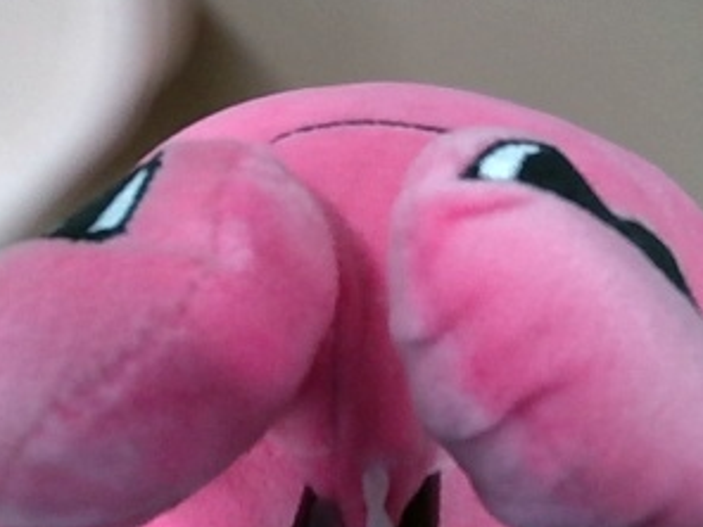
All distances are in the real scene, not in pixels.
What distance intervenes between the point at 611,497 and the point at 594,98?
1.066 ft

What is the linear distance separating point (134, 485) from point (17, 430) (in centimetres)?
1.5

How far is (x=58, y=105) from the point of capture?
16.93 inches

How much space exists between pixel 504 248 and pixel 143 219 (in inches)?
1.98

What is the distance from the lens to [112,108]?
40.6 cm

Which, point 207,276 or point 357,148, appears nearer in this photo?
point 207,276

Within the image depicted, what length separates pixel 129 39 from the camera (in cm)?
37.3

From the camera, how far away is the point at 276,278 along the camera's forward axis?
0.126 metres

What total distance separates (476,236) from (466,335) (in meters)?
0.014

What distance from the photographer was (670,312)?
120 mm

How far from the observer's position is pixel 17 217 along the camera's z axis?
1.417ft

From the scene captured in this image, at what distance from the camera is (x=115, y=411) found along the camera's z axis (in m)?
0.114

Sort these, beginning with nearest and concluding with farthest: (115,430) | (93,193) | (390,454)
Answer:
(115,430)
(390,454)
(93,193)

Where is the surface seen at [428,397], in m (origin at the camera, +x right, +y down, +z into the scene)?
(0.010, 0.018, 0.124)

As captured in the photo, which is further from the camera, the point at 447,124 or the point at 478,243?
the point at 447,124

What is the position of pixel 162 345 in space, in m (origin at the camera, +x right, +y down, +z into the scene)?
(-0.023, 0.010, 0.116)

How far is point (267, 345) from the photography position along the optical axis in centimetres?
12.2

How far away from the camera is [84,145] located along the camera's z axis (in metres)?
0.415

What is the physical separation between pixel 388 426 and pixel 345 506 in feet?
0.048

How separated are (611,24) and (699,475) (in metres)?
0.324

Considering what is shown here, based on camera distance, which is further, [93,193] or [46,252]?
[93,193]

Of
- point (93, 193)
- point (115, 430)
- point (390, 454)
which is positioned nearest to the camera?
point (115, 430)

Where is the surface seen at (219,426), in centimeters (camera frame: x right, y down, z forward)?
(-1.6, 2.0, 12.0)
